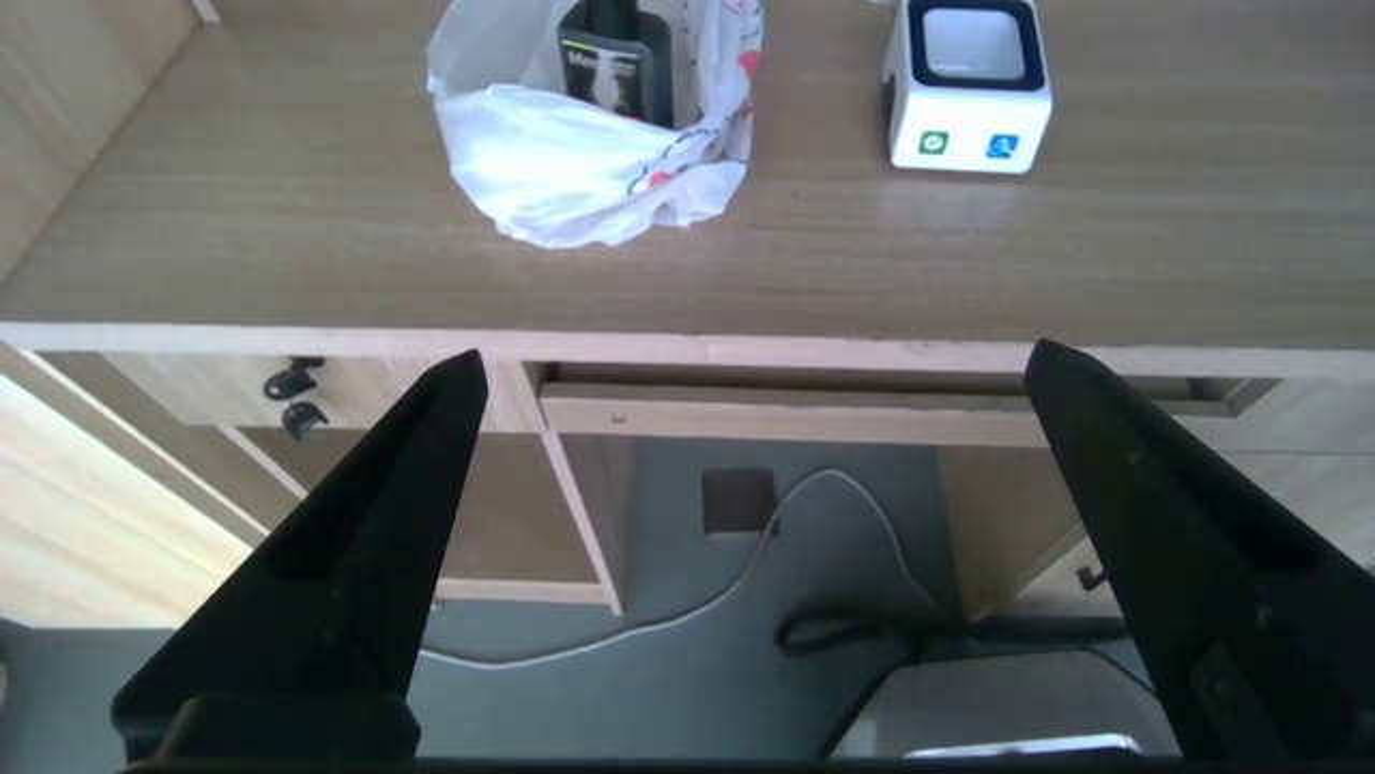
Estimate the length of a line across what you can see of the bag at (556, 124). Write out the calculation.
Physical size ≈ 19.5 cm
Edges: (441, 124), (753, 124)
Size in pixels = 753 - 441 = 312 px
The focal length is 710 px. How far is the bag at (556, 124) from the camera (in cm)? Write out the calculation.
Distance = focal length * physical size / size in pixels = 710 * 19.5 / 312 = 44.4 cm
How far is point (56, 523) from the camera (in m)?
0.665
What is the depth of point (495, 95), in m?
0.390
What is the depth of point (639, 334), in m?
0.410
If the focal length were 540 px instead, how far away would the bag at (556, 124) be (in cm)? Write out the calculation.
Distance = focal length * physical size / size in pixels = 540 * 19.5 / 312 = 33.8 cm
